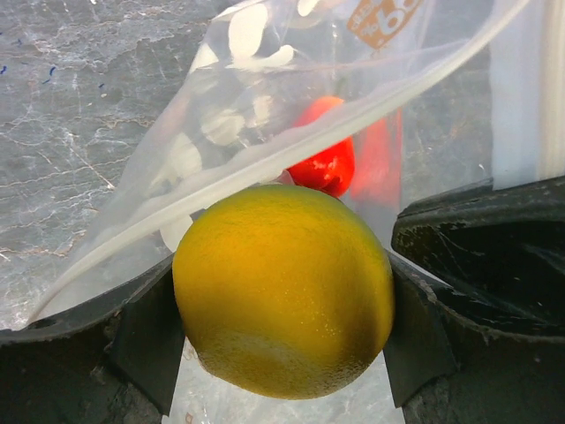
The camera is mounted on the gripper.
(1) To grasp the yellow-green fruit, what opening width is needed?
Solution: 66 millimeters
